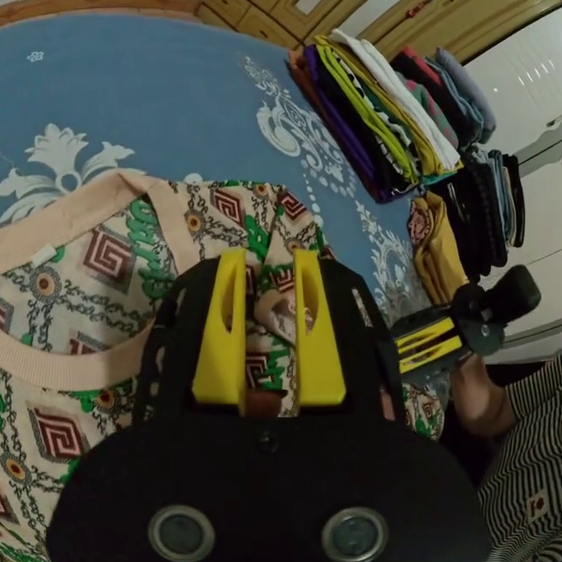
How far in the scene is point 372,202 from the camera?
49.4 cm

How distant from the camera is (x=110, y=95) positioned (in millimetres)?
184

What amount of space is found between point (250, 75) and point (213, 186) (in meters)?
0.317

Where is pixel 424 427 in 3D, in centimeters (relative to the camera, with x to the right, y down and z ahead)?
(28.8, 29.9, 38.7)

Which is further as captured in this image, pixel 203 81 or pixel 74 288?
pixel 203 81

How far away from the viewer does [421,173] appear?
1.367ft

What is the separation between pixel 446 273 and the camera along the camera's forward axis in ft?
1.813

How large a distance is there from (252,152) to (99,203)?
0.217m

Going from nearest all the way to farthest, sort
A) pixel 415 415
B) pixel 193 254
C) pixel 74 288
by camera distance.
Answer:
pixel 74 288 → pixel 193 254 → pixel 415 415

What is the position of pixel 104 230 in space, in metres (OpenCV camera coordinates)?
(-0.152, -0.041, 0.170)

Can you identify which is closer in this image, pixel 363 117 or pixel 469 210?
pixel 363 117

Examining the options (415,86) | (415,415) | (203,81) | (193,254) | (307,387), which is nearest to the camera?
(307,387)

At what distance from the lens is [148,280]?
190mm

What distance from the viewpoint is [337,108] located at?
43.5 centimetres

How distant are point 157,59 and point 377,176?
47.0cm

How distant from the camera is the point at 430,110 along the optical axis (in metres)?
0.653

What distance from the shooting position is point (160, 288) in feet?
0.639

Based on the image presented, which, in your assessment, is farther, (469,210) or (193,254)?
(469,210)

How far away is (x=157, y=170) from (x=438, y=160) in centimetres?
48.9

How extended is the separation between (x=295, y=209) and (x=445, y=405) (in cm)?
56.9

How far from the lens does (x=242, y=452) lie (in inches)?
1.88

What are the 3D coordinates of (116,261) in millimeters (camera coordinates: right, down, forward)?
(-139, -14, 174)

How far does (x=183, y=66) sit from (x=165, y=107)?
0.125m
